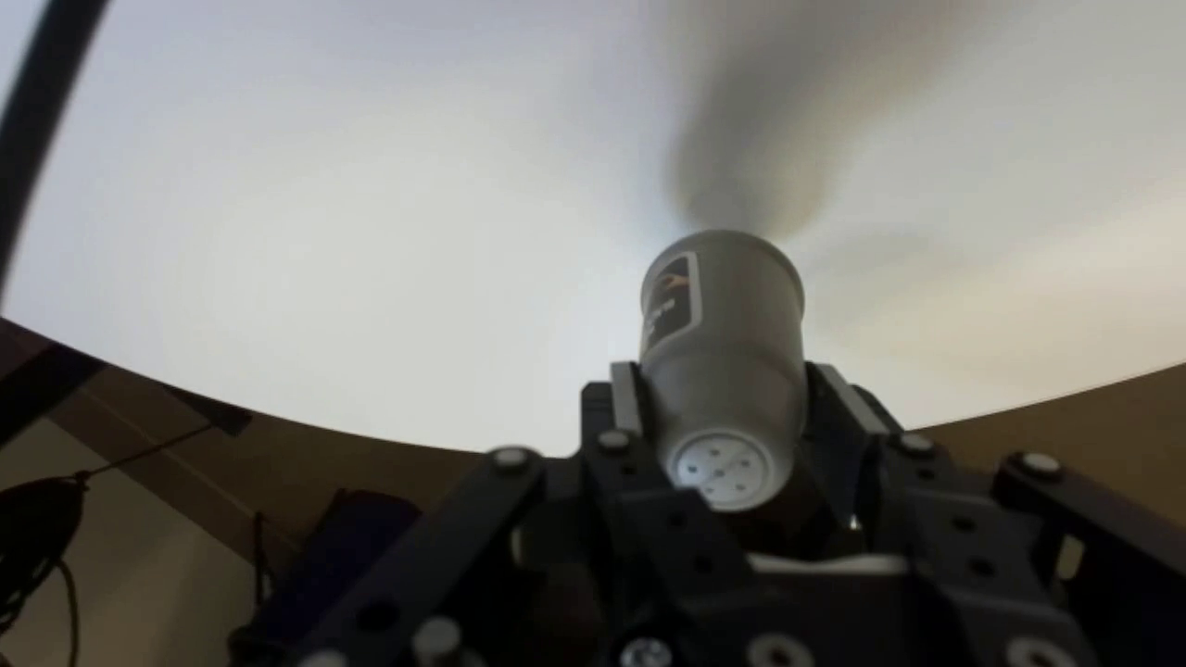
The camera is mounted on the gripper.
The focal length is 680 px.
- Locate the salt shaker and estimate the distance from the camera (centimeters). If it isn't there, say 'absent'.
= x=726, y=325, 15 centimeters
